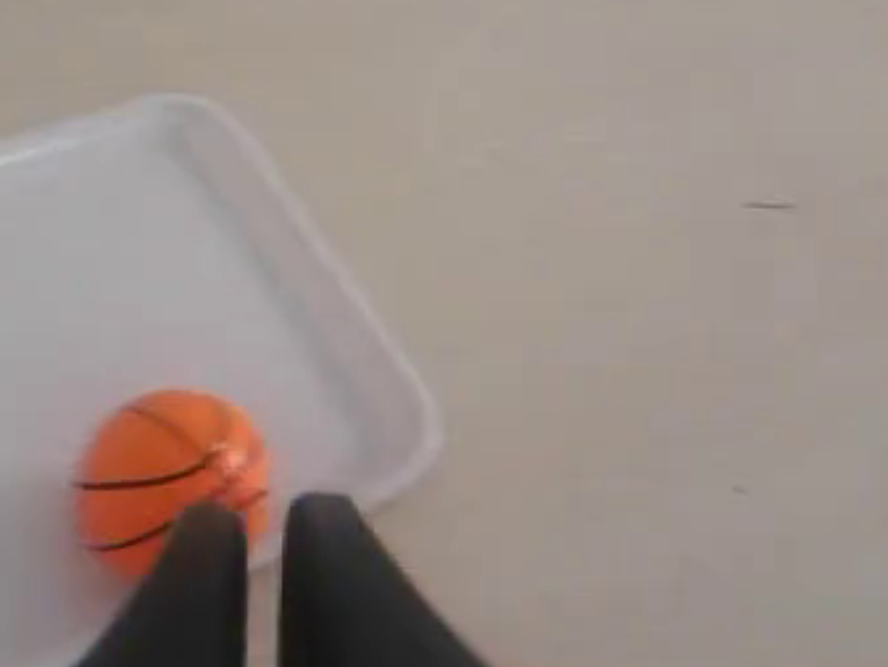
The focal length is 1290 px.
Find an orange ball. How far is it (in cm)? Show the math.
Pixel: (172, 449)
Edges: (79, 508), (264, 445)
Size in the image = √((264 − 79)² + (508 − 445)²) = 195 px
Physical size ≈ 5.9 cm
Depth = focal length × physical size / size in the image = 1290 × 5.9 / 195 = 39.0 cm
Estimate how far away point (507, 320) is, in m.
0.50
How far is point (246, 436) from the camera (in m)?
0.39
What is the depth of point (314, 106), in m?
0.55
